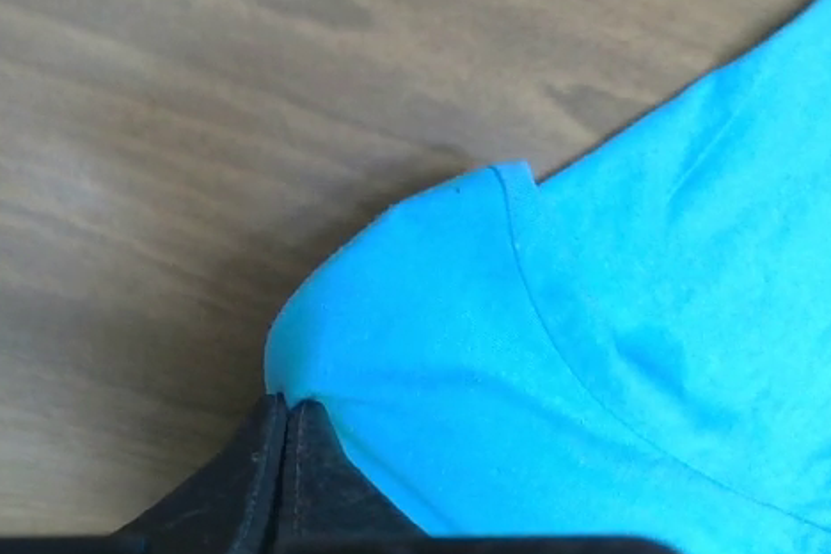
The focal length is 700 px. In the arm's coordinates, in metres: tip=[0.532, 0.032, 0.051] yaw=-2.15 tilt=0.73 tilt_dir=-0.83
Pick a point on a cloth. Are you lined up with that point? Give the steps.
Cloth: pixel (631, 347)
Where the gripper would land if lowered vertically: (275, 383)
Error right in the image ~ 0.103 m
Error up in the image ~ 0.003 m
Image right, in the arm's axes = (cos(yaw), sin(yaw)) = (cos(-2.15), sin(-2.15)) = (-0.547, -0.837)
Image up, in the arm's axes = (-sin(yaw), cos(yaw)) = (0.837, -0.547)
Move = error right * image right + error up * image up = 0.103 * (-0.547, -0.837) + 0.003 * (0.837, -0.547) = (-0.054, -0.088) m
Goal = tip + move = (0.532, 0.032) + (-0.054, -0.088) = (0.478, -0.056) m
Distance to move = sqrt((-0.054)**2 + (-0.088)**2) = 0.103 m
Lined up (within 0.02 m)? 0.103 >= 0.02, so no
